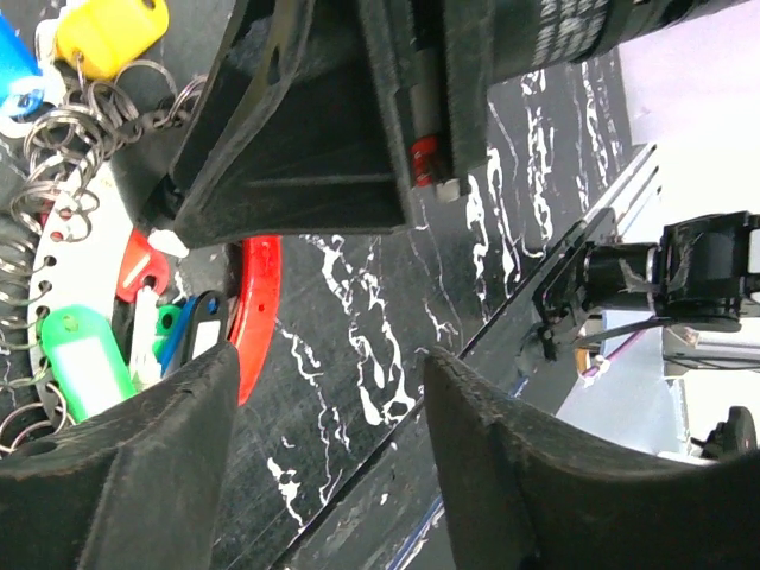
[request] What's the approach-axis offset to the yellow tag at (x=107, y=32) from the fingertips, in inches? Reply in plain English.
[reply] To be level with the yellow tag at (x=107, y=32), the gripper must still advance 3.7 inches.
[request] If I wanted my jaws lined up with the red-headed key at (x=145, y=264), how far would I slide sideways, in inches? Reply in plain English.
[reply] Compared with the fingertips, the red-headed key at (x=145, y=264) sits off to the side by 2.7 inches to the left.
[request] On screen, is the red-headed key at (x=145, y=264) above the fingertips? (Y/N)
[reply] Y.
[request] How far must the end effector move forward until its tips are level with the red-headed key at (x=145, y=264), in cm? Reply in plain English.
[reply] The axial distance from the jaws to the red-headed key at (x=145, y=264) is 4.4 centimeters.
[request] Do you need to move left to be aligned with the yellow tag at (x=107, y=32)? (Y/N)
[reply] Y
